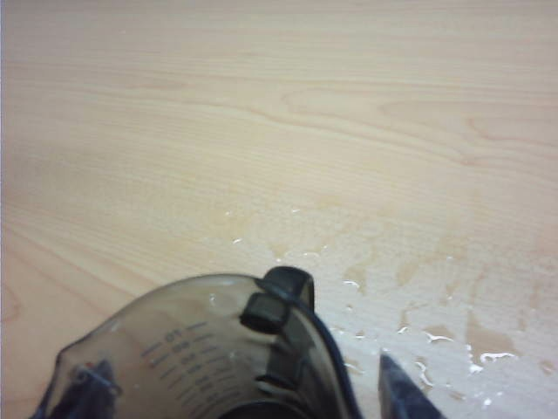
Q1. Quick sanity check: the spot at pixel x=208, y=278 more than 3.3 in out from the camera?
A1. Yes.

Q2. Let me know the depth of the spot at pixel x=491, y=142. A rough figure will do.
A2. 20 cm.

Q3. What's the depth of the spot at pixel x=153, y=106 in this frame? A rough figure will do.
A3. 28 cm.

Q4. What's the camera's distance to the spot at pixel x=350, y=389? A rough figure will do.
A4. 13 cm.

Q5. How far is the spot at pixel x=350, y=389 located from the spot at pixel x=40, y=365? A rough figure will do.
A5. 11 cm.

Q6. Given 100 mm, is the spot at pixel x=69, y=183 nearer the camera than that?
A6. No.

